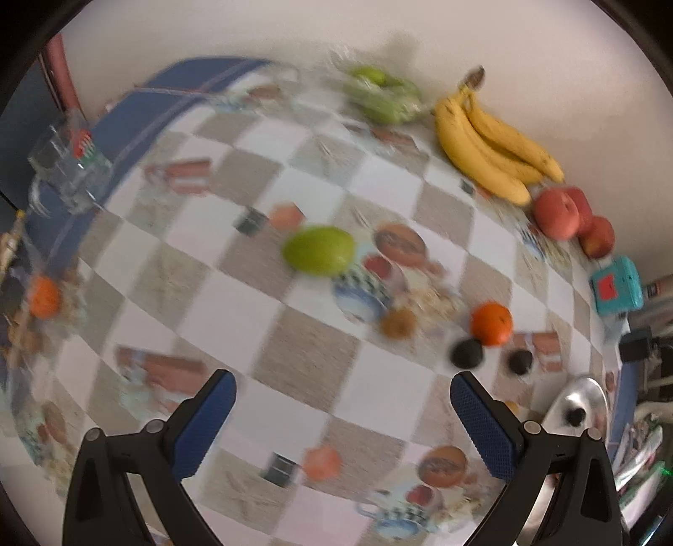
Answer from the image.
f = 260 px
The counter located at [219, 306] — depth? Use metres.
Around 0.186 m.
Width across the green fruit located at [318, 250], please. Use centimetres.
3.5 cm
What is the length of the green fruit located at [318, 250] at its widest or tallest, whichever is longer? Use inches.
2.1 in.
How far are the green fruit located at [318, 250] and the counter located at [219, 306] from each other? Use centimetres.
My estimate is 8.8 cm.
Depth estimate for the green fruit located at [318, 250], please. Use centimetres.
Approximately 17.7 cm.
